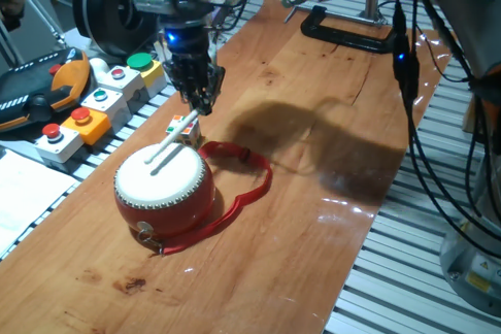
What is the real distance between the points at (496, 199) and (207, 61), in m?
0.544
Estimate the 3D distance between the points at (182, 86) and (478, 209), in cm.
57.8
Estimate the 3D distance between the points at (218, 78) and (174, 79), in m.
0.104
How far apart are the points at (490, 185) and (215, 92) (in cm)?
51.1
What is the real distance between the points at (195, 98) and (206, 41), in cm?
12.6
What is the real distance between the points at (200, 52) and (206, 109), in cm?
11.8
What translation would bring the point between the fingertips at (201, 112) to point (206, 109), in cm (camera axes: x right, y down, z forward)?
1.5, -0.3, -2.2
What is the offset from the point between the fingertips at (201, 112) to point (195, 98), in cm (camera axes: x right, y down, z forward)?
-1.1, -2.7, -0.6
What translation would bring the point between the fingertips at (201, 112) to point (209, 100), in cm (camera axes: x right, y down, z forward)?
2.1, -2.0, -2.6
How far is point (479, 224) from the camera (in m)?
0.708
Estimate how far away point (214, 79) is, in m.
0.857
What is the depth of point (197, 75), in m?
0.873
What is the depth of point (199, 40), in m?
0.833
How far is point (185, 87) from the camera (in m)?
0.909
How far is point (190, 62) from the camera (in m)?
0.869
